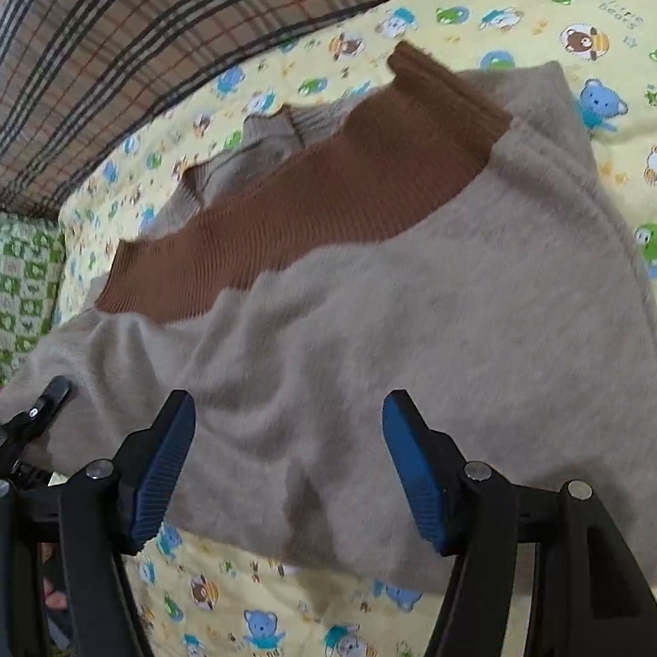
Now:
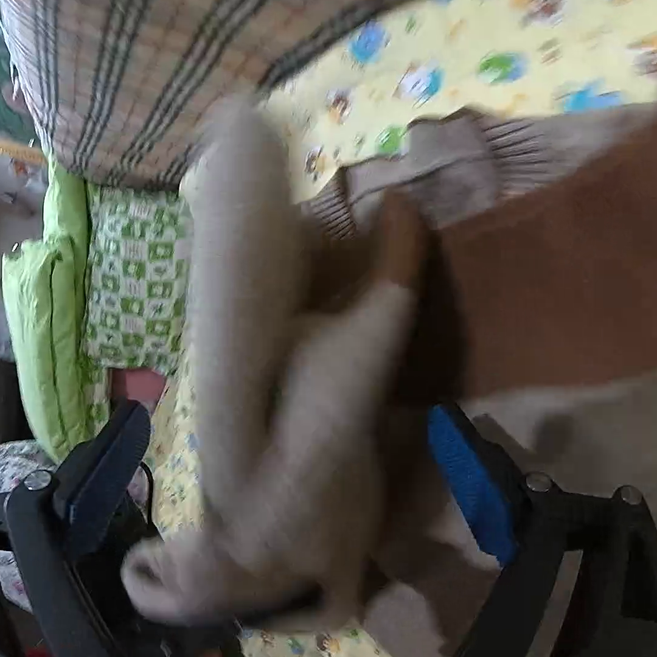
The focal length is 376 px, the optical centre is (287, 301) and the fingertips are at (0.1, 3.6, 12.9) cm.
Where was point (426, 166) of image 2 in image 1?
[252, 140]
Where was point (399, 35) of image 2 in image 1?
[251, 74]
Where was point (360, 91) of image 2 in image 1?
[219, 113]
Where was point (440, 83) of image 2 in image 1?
[272, 101]
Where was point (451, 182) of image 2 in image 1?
[267, 150]
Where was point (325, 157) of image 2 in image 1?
[187, 160]
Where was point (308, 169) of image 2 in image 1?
[174, 172]
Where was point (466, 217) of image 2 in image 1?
[273, 171]
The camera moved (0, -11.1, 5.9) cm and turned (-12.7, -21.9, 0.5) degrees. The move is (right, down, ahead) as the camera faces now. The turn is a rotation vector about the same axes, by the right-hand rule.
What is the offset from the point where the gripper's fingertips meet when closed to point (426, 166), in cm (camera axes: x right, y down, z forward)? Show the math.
Same point in image 1: (252, 140)
Lens distortion: large, but it has little effect on this depth
With the camera's turn undone = (252, 140) rotated by (12.7, 21.9, -0.5) degrees = (403, 18)
Disparity in y = 18 - 166 = -148 px
Pixels from centre = 18 - 301 = -283 px
Depth = (focal length * move down - pixels from centre * move ahead) / disparity = (376 * (-11.1) - (-283) * 5.9) / (-148) = (-4173.6 - (-1669.7)) / (-148) = -2503.9 / (-148) = 16.9 cm
Right of the camera: about 6.9 cm
Down from the camera: about -6.7 cm
From the fingertips = (right, down, depth) - fingertips = (6.9, -6.7, 16.9) - (0.1, 3.6, 12.9) = (6.8, -10.3, 4.0) cm
Is that point where the fingertips would close? no
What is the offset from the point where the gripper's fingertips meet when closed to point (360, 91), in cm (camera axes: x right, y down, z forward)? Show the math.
Same point in image 1: (219, 113)
Lens distortion: large, but it has little effect on this depth
With the camera's turn undone = (219, 113) rotated by (12.7, 21.9, -0.5) degrees = (364, -8)
Disparity in y = -8 - 91 = -99 px
Pixels from centre = -8 - 301 = -309 px
Depth = (focal length * move down - pixels from centre * move ahead) / disparity = (376 * (-11.1) - (-309) * 5.9) / (-99) = (-4173.6 - (-1823.1)) / (-99) = -2350.5 / (-99) = 23.7 cm
Right of the camera: about 5.2 cm
Down from the camera: about -15.1 cm
From the fingertips = (right, down, depth) - fingertips = (5.2, -15.1, 23.7) - (0.1, 3.6, 12.9) = (5.1, -18.7, 10.8) cm
Is that point where the fingertips would close? no
